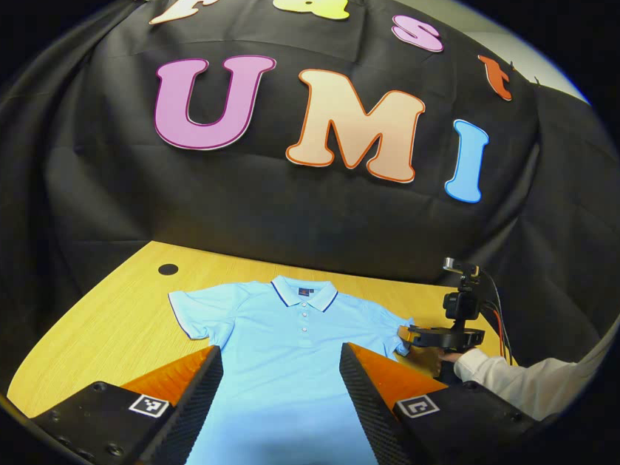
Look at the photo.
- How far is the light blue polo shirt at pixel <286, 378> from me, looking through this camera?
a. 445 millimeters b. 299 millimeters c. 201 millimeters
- b
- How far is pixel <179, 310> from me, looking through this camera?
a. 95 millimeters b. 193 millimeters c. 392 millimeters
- c
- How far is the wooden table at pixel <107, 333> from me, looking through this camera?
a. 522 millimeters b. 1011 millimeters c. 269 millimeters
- c
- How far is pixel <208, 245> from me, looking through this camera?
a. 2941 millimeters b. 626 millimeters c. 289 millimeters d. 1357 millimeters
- b
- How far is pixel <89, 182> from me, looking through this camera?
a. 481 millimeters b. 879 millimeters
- a
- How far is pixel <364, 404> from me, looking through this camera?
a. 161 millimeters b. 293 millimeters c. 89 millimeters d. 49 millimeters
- c
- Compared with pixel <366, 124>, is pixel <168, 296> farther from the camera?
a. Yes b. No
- b
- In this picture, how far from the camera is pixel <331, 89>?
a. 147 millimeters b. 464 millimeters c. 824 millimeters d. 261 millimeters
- b
